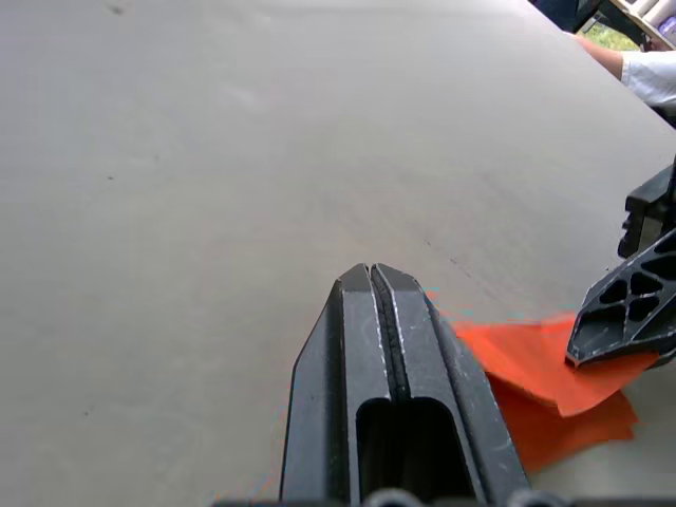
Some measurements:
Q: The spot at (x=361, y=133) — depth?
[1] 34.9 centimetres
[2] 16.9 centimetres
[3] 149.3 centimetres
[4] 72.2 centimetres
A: [2] 16.9 centimetres
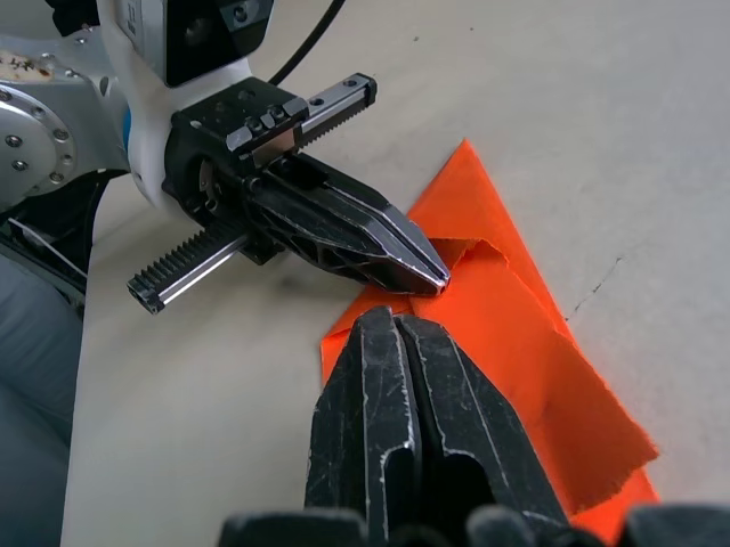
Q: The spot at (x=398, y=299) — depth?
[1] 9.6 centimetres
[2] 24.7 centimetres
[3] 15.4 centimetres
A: [3] 15.4 centimetres
